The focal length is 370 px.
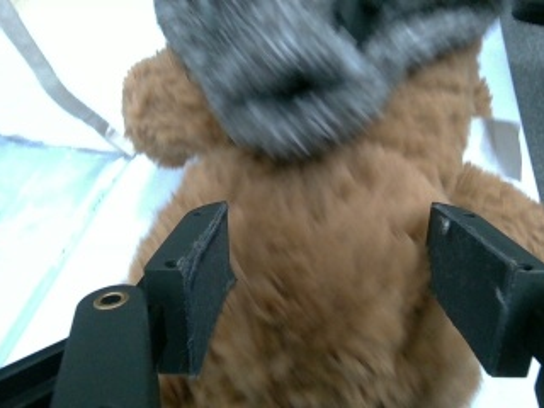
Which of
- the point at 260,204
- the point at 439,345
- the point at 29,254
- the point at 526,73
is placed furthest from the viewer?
the point at 526,73

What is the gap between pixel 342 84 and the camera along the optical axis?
0.12m

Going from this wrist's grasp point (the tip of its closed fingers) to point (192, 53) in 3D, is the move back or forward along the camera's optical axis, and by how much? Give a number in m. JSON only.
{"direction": "forward", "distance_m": 0.025}

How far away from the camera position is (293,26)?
0.370ft

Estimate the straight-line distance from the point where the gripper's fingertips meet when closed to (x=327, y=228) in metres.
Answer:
0.006

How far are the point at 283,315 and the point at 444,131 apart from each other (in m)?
0.09

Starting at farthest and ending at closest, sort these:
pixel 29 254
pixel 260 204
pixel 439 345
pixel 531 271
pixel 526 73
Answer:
pixel 526 73 → pixel 29 254 → pixel 260 204 → pixel 439 345 → pixel 531 271

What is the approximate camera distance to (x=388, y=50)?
0.13m

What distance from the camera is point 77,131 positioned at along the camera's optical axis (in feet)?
1.00

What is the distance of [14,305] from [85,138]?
13.0cm

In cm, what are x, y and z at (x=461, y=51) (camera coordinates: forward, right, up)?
(13.8, 7.4, 5.9)

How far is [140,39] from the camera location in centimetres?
36.9

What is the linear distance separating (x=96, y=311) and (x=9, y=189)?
274 millimetres

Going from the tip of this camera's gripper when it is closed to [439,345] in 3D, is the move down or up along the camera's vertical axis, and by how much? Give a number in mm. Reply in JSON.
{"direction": "down", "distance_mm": 34}

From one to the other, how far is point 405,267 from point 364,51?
7.7 cm

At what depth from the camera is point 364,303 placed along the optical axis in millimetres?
112

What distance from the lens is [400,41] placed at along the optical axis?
12.8 centimetres

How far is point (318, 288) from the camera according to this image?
0.11 m

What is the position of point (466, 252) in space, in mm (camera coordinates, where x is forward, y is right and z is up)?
(80, 44, -11)

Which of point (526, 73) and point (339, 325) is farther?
point (526, 73)

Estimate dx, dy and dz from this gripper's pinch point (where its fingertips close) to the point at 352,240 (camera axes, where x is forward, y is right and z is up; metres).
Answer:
(0.004, 0.009, -0.004)

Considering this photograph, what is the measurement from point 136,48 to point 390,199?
13.00 inches

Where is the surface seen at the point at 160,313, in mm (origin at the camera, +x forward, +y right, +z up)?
(70, -21, -20)

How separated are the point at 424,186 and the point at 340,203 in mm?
32

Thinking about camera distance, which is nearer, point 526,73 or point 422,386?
point 422,386

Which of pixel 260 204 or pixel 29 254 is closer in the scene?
pixel 260 204

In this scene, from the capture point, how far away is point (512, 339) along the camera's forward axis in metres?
0.07
